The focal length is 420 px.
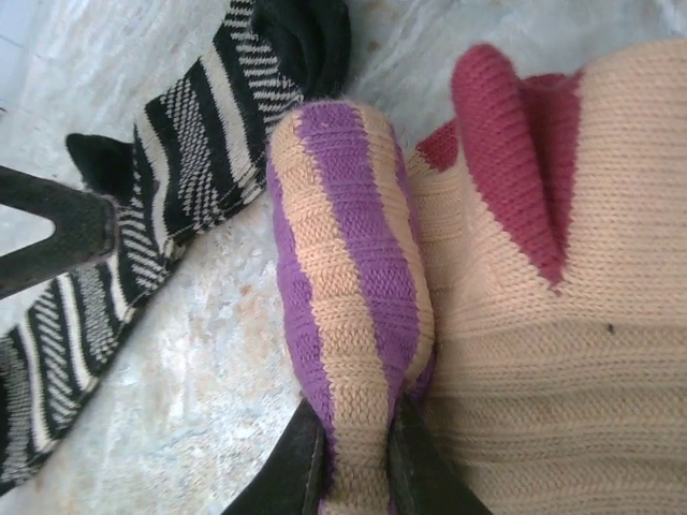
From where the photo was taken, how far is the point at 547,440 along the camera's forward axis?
73 mm

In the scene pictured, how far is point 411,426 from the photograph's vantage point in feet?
0.238

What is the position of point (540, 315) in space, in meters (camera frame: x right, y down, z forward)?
(0.033, 0.010, 0.071)

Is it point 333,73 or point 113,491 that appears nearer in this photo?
point 333,73

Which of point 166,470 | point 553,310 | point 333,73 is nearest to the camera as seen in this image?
point 553,310

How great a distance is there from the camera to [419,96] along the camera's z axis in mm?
123

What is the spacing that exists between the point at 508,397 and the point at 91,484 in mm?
194

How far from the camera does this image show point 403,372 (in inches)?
3.13

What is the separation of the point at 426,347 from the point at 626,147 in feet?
0.160

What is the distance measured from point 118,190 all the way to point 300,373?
0.544 feet

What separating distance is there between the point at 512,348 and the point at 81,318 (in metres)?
0.207

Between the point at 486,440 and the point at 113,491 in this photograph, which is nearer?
the point at 486,440

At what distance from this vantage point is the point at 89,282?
0.686 feet

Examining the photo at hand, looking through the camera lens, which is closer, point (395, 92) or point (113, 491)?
point (395, 92)

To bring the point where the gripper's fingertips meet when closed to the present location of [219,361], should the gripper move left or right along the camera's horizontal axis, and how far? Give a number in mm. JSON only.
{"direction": "left", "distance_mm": 48}

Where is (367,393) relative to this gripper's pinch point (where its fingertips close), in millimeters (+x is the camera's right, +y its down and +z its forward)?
(1, -11, -22)

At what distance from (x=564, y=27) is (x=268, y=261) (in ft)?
0.355

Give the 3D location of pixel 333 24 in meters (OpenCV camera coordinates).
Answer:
(-0.004, -0.068, 0.122)

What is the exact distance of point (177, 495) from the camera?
0.148 m

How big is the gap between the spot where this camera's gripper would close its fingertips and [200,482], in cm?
8.3

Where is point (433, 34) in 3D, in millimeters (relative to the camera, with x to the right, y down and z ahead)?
(26, -67, 125)

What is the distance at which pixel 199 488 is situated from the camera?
0.142 m

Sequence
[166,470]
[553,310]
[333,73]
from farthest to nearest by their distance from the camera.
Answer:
[166,470] → [333,73] → [553,310]

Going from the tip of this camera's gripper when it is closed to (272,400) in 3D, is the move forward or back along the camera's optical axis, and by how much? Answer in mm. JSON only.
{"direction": "forward", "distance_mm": 36}

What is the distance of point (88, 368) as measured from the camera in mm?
189

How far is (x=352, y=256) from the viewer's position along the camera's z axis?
0.080 m

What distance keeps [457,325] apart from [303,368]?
32 mm
